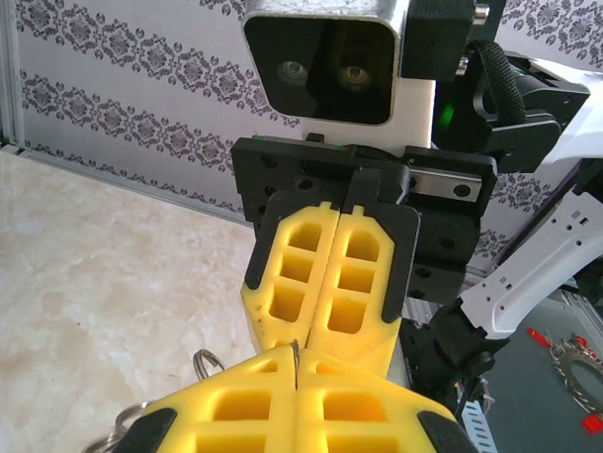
further back: the spot at (6,414) or the spot at (263,187): spot at (6,414)
nearer item, the spot at (376,200) vs the spot at (561,94): spot at (376,200)
depth of the spot at (48,194) (cm): 59.2
sensor-to-spot at (26,375) distance (cm): 39.4
the spot at (85,7) camera distance (cm): 57.8
